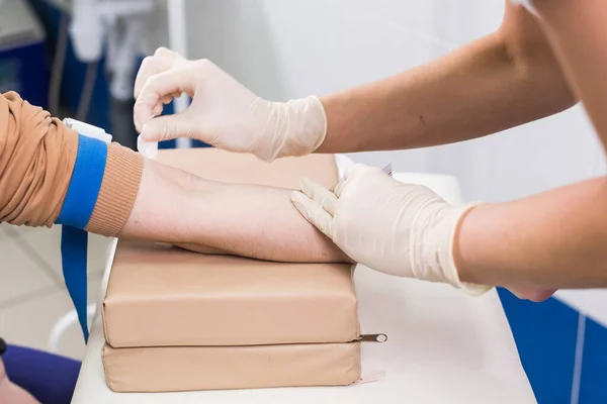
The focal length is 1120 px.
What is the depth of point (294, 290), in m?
1.046
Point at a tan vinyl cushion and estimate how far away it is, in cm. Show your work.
Position in the image: (231, 367)
Endpoints: (105, 371), (358, 363)
Span in the image = sqrt((358 - 105)**2 + (371 - 363)**2) = 253 px
Actual span ~ 24.0 cm
Distance = focal length * actual span / span in the image = 1120 * 24.0 / 253 = 106.2 cm
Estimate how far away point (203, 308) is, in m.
1.034
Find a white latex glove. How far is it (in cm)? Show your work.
Position in the image: (386, 223)
Endpoints: (301, 185), (488, 288)
Span in the image = sqrt((488 - 301)**2 + (288 - 185)**2) = 213 px
Actual span ~ 20.4 cm
Distance = focal length * actual span / span in the image = 1120 * 20.4 / 213 = 107.3 cm
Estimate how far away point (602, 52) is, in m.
0.860
